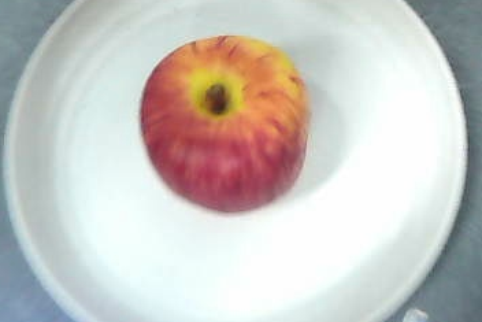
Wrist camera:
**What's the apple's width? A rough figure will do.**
64 millimeters

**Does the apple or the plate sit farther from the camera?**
The plate

